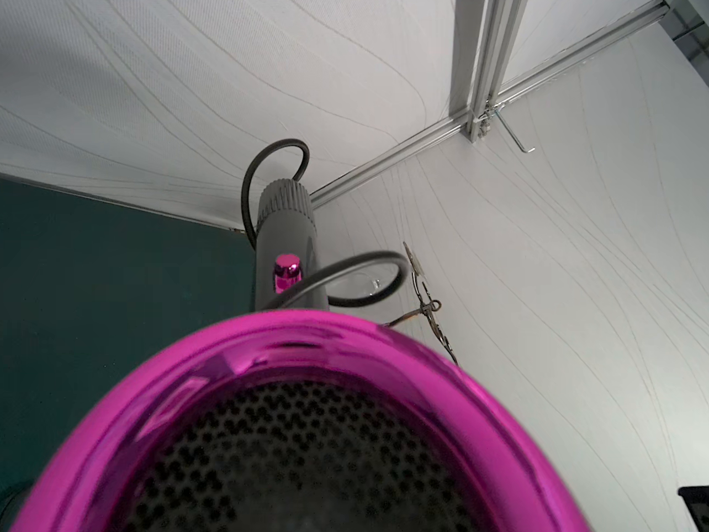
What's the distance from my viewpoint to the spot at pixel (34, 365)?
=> approx. 12.4 in
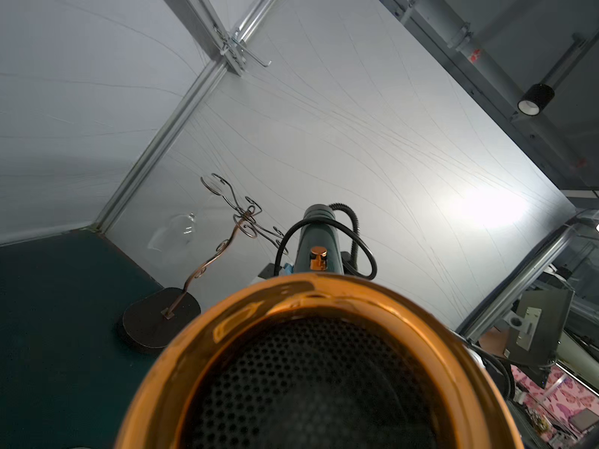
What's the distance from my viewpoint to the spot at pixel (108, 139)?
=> approx. 20.7 in
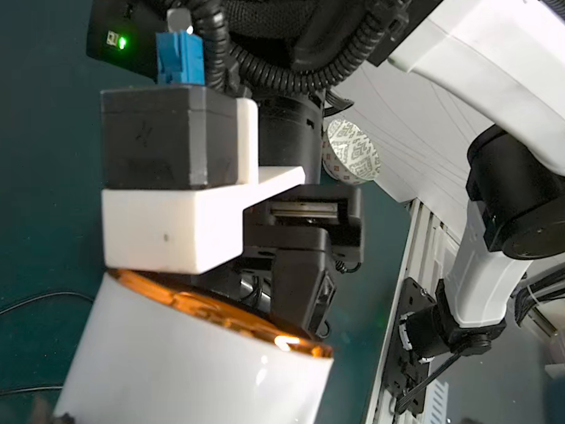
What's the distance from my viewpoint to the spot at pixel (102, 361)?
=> approx. 4.1 in
